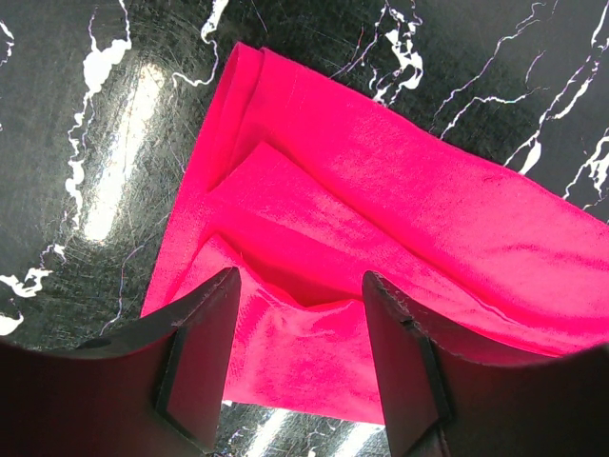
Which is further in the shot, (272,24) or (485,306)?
(485,306)

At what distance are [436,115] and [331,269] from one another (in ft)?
0.350

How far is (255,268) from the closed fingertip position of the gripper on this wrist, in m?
0.075

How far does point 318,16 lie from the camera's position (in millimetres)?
173

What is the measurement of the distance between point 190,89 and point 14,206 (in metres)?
0.105

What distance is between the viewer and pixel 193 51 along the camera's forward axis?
0.169m

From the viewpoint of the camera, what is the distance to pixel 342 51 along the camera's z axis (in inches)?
7.13

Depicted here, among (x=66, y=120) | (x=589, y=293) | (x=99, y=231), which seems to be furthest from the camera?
(x=589, y=293)

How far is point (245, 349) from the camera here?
0.754ft

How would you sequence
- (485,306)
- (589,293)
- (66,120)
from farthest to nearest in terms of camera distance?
(589,293) > (485,306) > (66,120)

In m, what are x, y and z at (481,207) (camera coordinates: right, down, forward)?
(0.109, -0.015, 0.229)

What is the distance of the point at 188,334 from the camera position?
0.087 metres

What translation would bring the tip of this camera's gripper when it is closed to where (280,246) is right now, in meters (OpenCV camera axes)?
(-0.013, -0.011, 0.065)

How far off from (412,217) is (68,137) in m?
0.186

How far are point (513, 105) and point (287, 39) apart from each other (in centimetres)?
13.4

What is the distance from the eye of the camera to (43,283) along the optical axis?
0.201 m

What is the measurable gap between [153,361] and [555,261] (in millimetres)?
282

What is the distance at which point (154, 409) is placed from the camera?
6.9cm

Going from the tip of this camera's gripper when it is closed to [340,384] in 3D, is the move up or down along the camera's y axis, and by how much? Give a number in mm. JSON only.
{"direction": "down", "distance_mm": 92}

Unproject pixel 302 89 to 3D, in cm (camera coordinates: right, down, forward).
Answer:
(-0.2, -6.9, 17.8)

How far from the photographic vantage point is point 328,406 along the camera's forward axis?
0.276m

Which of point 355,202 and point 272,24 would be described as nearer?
point 272,24

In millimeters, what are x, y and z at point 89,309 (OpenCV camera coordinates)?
(-125, 45, 213)

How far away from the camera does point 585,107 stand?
0.221 meters

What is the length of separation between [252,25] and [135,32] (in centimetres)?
5.2

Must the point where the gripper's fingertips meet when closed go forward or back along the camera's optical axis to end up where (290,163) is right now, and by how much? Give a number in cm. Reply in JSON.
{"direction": "forward", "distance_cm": 4.0}

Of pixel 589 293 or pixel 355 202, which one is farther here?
pixel 589 293
